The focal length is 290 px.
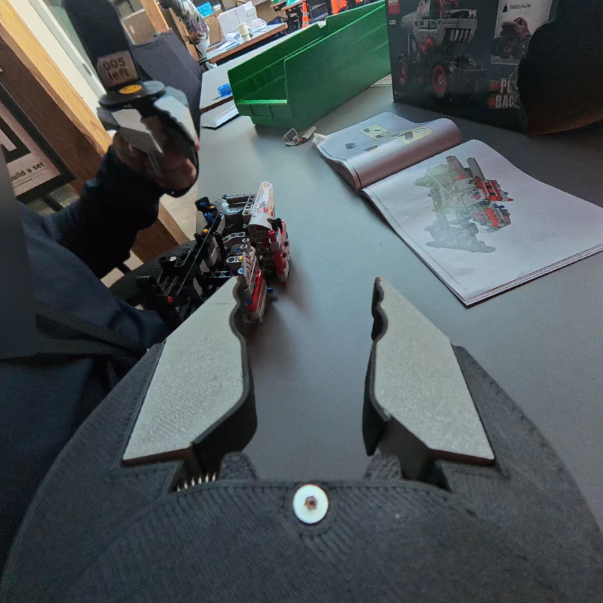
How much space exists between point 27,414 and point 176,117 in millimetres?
289

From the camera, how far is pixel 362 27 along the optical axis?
1.626 ft

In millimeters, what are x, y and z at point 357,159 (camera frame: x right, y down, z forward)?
(66, -161, 330)

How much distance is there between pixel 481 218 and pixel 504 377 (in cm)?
14.4

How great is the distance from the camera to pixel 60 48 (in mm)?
3934

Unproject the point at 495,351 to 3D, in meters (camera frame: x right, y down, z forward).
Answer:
(0.114, 0.030, 0.164)

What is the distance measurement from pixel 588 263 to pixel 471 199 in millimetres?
106

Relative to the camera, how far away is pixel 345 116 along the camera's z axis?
0.50m

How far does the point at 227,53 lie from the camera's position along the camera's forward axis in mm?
2613

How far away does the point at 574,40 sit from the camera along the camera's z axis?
0.24 meters

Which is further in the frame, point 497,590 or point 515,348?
point 515,348

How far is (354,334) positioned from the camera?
20.4 cm

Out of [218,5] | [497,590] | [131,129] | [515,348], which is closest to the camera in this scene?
[497,590]

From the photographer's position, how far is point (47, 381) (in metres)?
0.20

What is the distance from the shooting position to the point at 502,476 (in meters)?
0.06

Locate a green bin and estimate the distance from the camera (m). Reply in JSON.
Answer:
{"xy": [311, 67], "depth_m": 0.477}

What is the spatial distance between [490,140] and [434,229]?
159 millimetres

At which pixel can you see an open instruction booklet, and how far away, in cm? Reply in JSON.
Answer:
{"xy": [468, 204], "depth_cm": 25.3}

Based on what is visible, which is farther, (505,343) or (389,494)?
(505,343)
